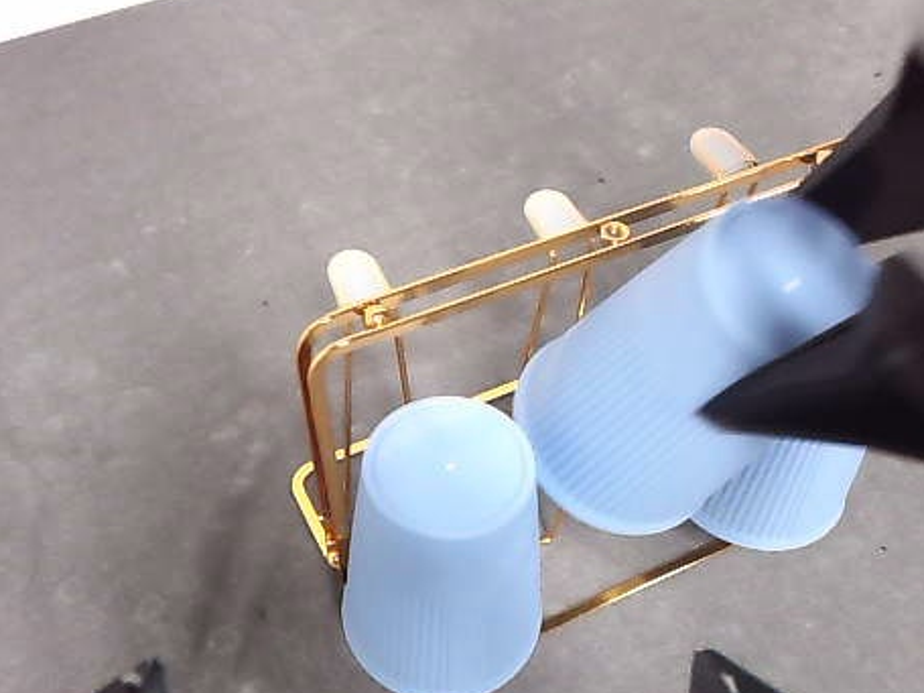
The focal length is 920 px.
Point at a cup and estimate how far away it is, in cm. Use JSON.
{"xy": [445, 561], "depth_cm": 28.5}
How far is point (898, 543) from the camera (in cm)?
45.5
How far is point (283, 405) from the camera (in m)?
0.487
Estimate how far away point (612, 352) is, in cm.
29.2
